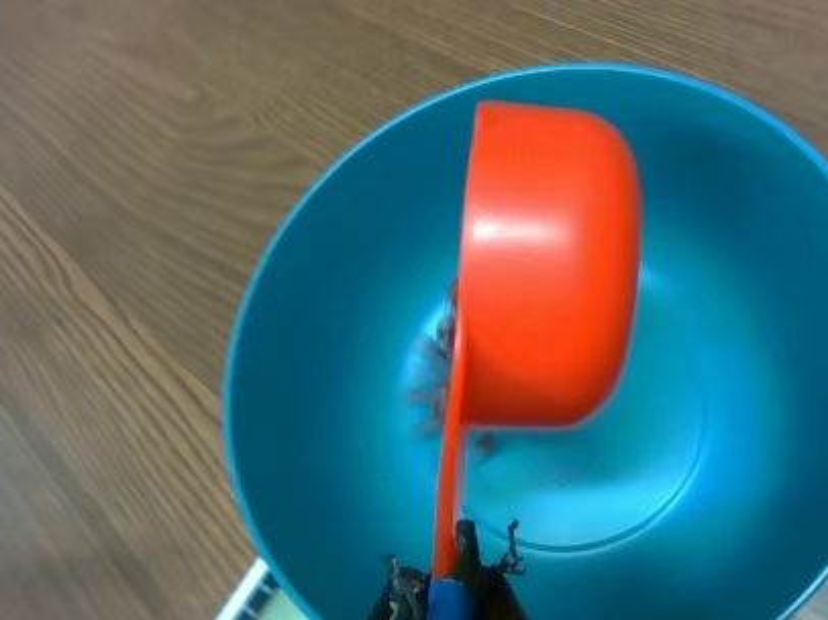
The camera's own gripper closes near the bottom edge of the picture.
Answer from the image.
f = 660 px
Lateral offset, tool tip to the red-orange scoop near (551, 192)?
Right by 1.3 centimetres

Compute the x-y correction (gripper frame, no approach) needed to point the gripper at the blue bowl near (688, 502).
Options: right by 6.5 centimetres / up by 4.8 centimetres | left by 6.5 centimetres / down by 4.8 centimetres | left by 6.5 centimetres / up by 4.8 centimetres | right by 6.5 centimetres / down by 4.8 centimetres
right by 6.5 centimetres / down by 4.8 centimetres

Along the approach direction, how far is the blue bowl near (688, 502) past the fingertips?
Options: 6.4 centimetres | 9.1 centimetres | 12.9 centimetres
9.1 centimetres

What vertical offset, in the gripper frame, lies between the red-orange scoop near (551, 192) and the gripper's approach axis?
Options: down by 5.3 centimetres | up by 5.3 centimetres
up by 5.3 centimetres

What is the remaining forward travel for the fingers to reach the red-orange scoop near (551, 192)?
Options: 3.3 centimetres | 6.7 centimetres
3.3 centimetres

